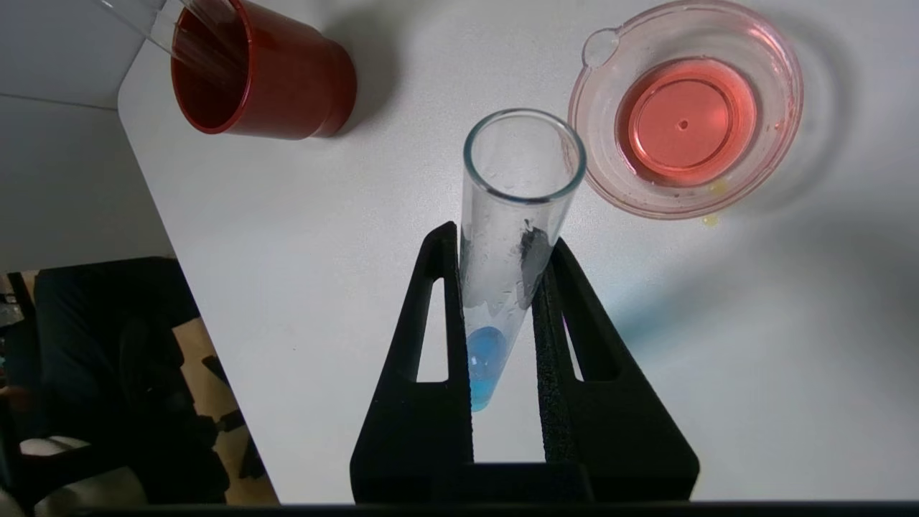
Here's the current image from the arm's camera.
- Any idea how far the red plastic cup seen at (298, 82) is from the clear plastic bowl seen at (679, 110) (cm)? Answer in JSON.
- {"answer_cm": 21.4}
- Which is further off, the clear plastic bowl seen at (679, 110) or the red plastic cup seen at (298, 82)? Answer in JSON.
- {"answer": "red plastic cup"}
